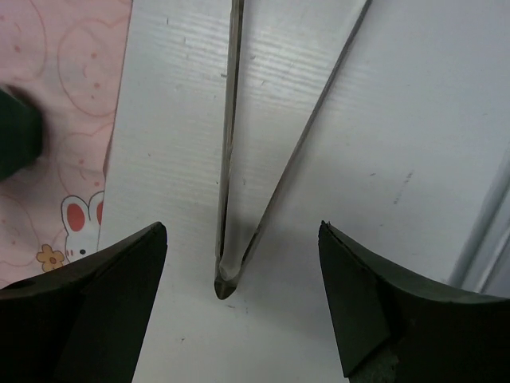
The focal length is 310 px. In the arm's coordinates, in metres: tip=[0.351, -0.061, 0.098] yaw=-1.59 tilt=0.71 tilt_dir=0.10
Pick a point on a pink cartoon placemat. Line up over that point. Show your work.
Pink cartoon placemat: at (62, 47)
Going straight down, the gripper lands at: (258, 199)
Offset right in the picture ≈ -0.138 m
Offset up in the picture ≈ 0.106 m
Picture right, in the arm's axes = (cos(yaw), sin(yaw)) = (cos(-1.59), sin(-1.59)) = (-0.019, -1.000)
Picture up, in the arm's axes = (-sin(yaw), cos(yaw)) = (1.000, -0.019)
Move = offset right × picture right + offset up × picture up = -0.138 × (-0.019, -1.000) + 0.106 × (1.000, -0.019) = (0.109, 0.136) m
New position = tip + move = (0.351, -0.061) + (0.109, 0.136) = (0.460, 0.075) m
Length of the move = √(0.109² + 0.136²) = 0.174 m
Lined up already (within 0.02 m)? 0.174 ≥ 0.02, so no
